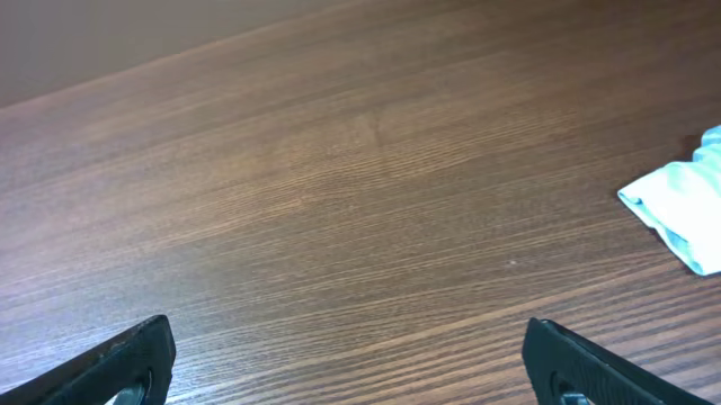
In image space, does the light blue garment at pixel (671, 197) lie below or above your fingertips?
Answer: In the shot, the light blue garment at pixel (671, 197) is above the fingertips.
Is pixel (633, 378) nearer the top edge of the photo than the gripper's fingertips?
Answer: No.
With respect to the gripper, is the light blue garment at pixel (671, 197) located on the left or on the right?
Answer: Relative to the end effector, the light blue garment at pixel (671, 197) falls on the right.
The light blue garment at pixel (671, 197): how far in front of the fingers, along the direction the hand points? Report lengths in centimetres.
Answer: The gripper's remaining advance to be level with the light blue garment at pixel (671, 197) is 13.1 cm.
